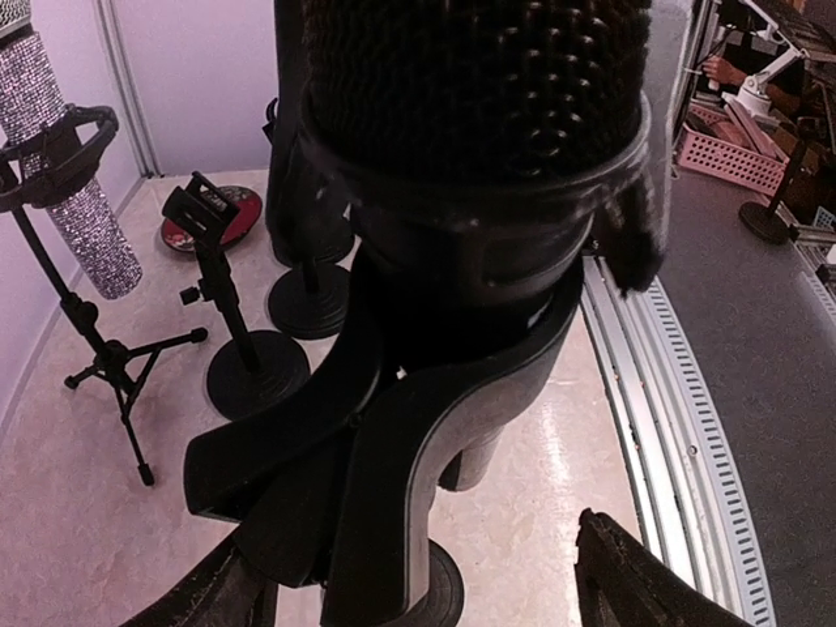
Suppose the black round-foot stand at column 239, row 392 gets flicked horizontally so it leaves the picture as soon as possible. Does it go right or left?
Left
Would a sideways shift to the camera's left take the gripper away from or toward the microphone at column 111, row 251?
Toward
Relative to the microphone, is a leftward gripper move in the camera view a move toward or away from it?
Toward
